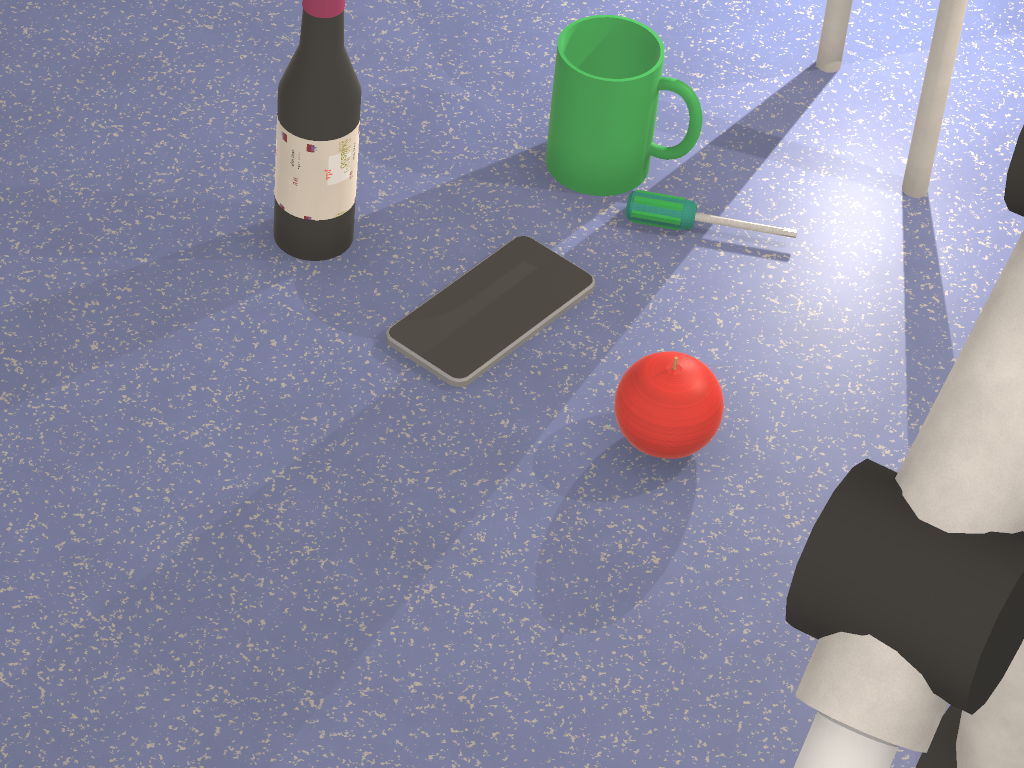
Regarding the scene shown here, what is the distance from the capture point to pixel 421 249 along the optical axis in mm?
2461

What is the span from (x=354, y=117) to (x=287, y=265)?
0.136m

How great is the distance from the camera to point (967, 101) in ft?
8.658

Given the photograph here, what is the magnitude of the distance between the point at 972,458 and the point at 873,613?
0.084 m

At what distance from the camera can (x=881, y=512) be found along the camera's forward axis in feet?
4.972

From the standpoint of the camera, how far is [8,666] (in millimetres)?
2136

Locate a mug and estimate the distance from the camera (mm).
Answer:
(610,106), 2460 mm

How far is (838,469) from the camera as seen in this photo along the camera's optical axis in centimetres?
232.5

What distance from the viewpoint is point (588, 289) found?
2432 mm

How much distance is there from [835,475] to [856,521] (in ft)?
2.650

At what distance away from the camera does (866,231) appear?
8.248 ft

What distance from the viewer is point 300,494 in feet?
7.441

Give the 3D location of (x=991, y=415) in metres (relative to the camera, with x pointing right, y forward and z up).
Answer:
(0.220, 1.511, -0.014)

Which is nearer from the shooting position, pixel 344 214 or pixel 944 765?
pixel 944 765

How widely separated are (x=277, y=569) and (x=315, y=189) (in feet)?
1.053

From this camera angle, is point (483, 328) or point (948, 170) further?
point (948, 170)

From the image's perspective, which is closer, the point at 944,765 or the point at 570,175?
the point at 944,765

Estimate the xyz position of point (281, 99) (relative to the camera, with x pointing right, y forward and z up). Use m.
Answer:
(-0.165, 2.358, 0.203)

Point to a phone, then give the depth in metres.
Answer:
(490, 311), 2.405 metres
